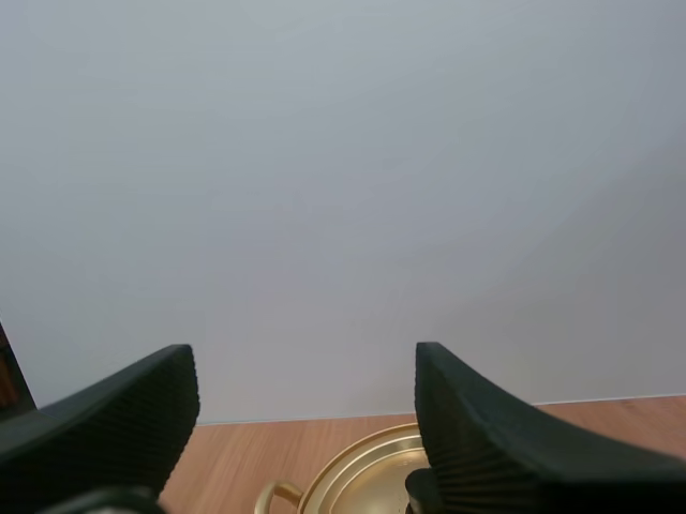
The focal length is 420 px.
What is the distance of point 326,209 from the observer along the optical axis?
380 millimetres

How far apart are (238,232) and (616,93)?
34.4 cm

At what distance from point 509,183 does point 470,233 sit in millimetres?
55

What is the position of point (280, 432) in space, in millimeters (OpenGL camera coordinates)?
(-75, -188, -444)

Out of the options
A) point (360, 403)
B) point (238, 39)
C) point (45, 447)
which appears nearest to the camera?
point (45, 447)

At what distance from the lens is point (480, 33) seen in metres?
0.323

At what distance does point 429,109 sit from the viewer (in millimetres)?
344

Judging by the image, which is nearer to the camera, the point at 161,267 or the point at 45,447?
the point at 45,447

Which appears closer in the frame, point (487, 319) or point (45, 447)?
point (45, 447)

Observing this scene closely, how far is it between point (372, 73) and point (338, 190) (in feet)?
0.330

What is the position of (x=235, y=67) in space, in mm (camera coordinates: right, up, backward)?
(-95, 156, -342)

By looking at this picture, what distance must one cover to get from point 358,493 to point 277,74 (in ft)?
1.051

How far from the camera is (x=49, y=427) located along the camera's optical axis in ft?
0.223

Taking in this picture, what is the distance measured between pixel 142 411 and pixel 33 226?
0.420 m

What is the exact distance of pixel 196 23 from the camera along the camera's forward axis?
331 mm

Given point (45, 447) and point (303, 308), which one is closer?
point (45, 447)

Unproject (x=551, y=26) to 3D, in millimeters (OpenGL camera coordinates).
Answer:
(155, 178, -319)

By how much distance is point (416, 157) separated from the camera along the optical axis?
359 mm

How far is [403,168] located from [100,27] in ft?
0.899

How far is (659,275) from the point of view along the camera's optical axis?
1.246 feet

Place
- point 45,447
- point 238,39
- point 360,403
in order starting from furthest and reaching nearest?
point 360,403 → point 238,39 → point 45,447

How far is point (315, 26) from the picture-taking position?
0.328 metres

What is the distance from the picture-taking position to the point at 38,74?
1.159 ft
